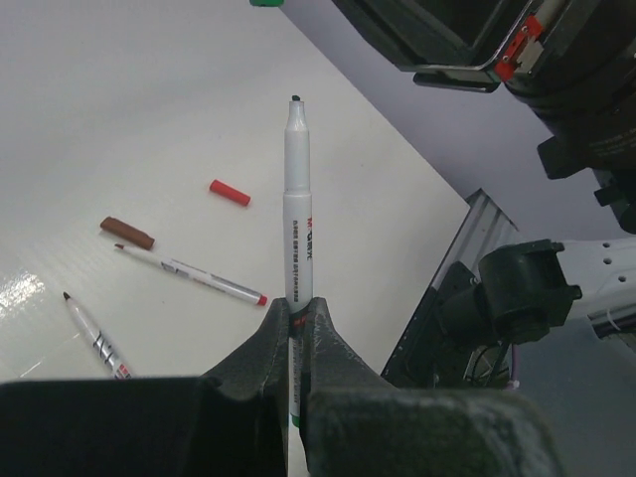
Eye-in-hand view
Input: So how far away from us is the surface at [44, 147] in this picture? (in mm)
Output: 322mm or so.
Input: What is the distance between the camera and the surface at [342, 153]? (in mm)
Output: Roughly 528mm from the viewpoint.
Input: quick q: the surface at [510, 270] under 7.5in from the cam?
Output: Nope.
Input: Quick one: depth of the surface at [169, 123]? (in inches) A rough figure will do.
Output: I'd estimate 16in.
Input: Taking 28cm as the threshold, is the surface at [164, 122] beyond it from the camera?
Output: Yep.
